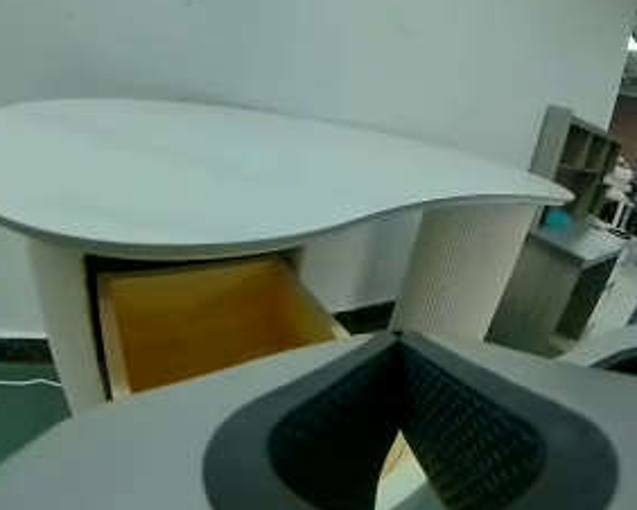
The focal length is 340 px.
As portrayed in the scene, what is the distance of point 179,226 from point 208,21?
0.629 m

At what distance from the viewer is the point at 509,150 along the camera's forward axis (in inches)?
48.36

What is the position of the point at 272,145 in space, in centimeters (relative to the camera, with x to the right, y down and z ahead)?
(-7.3, -16.2, 49.9)

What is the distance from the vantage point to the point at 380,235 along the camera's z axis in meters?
1.156

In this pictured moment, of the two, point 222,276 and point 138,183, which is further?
point 222,276

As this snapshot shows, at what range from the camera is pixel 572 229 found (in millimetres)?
1473

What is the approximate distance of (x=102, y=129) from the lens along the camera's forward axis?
1.273ft

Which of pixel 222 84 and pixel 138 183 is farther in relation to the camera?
pixel 222 84

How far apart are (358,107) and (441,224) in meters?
0.399

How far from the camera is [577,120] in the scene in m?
1.183

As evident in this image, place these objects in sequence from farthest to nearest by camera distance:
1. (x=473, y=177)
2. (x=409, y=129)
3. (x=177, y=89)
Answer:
1. (x=409, y=129)
2. (x=177, y=89)
3. (x=473, y=177)

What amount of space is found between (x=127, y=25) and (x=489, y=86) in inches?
44.42

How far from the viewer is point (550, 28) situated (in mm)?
987

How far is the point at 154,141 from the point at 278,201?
8.06 inches

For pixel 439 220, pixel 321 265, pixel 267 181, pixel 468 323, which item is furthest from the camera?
pixel 321 265

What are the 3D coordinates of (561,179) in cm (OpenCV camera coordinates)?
(119.1, -32.7, 138.3)

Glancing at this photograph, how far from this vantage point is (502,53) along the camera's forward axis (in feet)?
3.152

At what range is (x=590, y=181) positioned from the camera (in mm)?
1487

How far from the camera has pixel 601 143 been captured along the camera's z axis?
1.380 metres

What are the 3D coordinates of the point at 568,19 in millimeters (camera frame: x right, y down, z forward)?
(1089, -1009, 999)

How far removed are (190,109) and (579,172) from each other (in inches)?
71.95

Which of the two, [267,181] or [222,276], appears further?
[222,276]

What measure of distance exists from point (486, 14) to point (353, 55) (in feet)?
1.805
